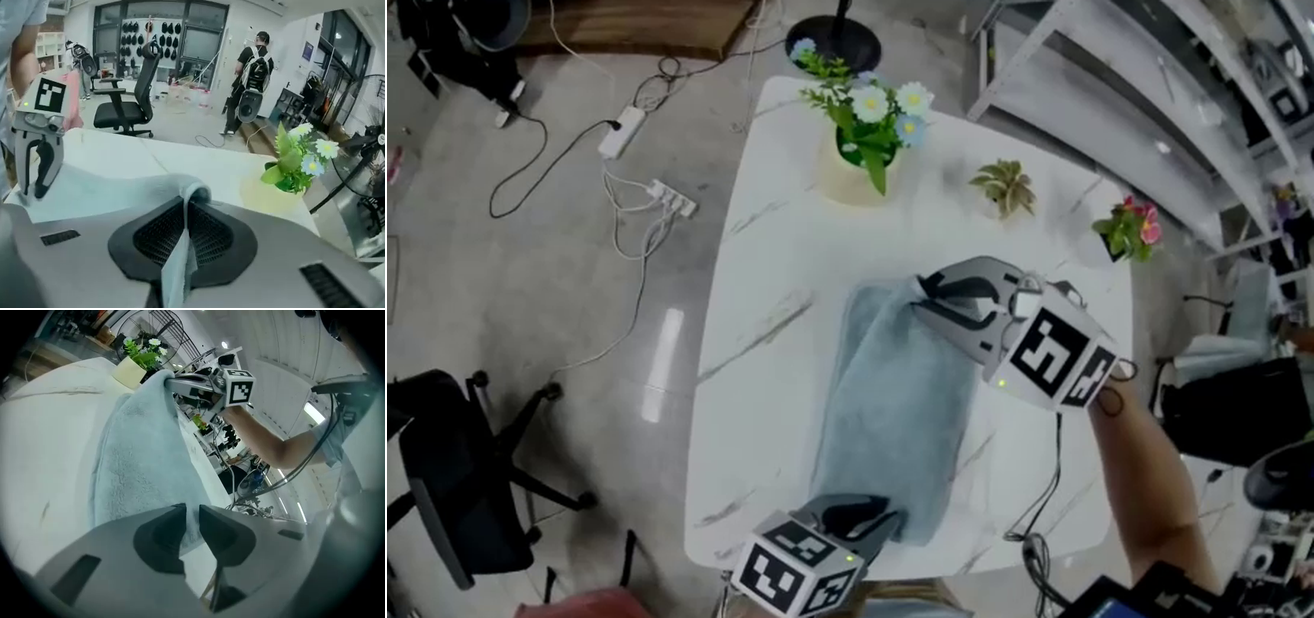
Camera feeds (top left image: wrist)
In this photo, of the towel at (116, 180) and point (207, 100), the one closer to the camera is the towel at (116, 180).
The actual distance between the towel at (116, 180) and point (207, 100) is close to 2488 millimetres.
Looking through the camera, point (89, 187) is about 176 millimetres away.
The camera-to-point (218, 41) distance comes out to 2007 millimetres.
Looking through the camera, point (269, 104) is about 2190 millimetres away.
